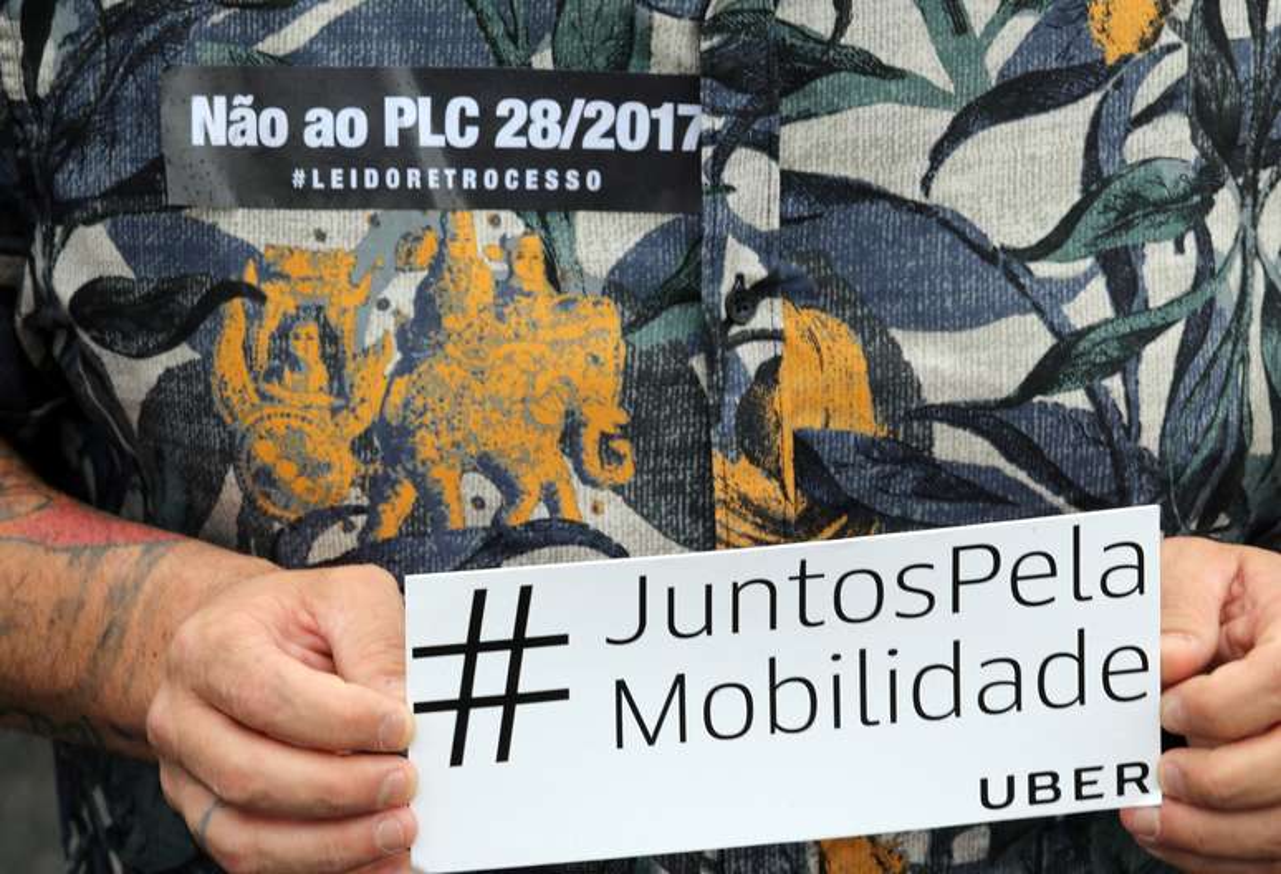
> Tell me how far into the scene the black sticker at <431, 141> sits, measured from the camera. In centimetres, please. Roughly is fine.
about 81 centimetres
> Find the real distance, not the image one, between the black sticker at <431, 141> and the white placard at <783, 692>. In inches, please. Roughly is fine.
about 9 inches
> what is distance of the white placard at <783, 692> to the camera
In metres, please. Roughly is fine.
about 0.76 metres
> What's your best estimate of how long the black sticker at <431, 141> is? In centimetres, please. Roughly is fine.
about 19 centimetres
